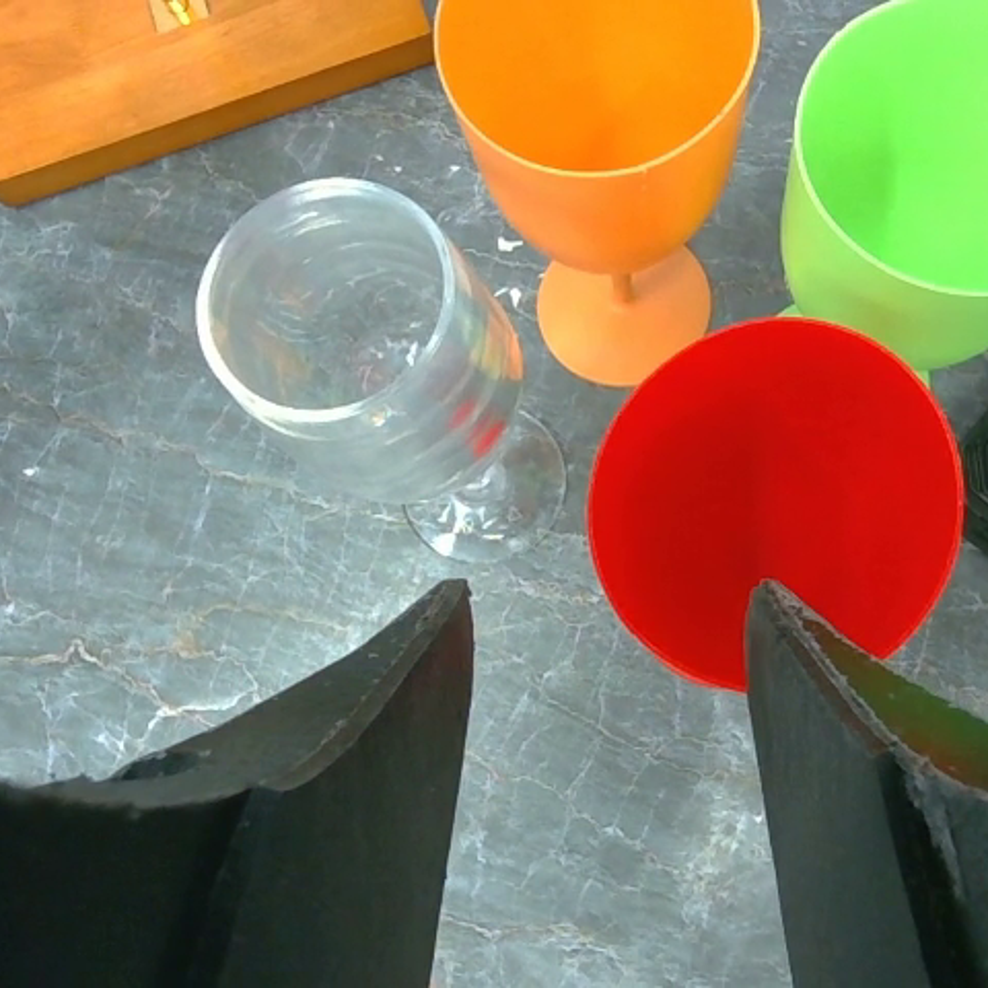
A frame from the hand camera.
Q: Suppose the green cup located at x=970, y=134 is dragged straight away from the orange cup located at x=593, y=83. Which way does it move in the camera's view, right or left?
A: Right.
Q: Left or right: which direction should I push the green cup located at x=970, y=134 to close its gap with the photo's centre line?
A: Left.
